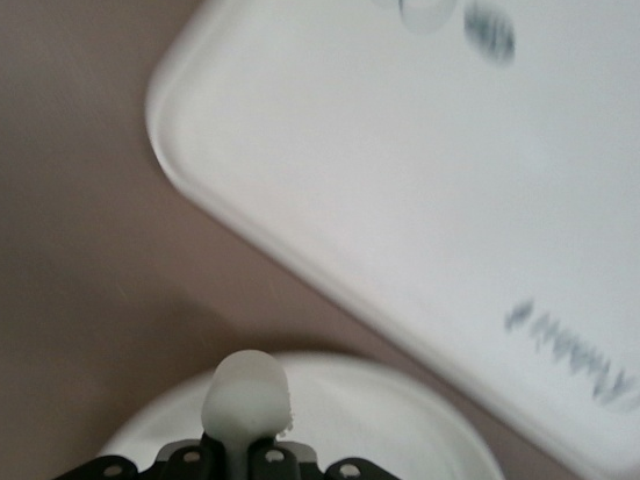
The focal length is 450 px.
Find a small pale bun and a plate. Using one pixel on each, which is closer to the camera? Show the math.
Small pale bun: pixel (245, 394), depth ≈ 12.2 cm
Plate: pixel (419, 435), depth ≈ 20.2 cm
Comparison: 12.2 < 20.2
Answer: small pale bun
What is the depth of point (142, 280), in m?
0.195
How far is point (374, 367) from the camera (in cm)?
20.9
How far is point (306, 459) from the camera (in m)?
0.124
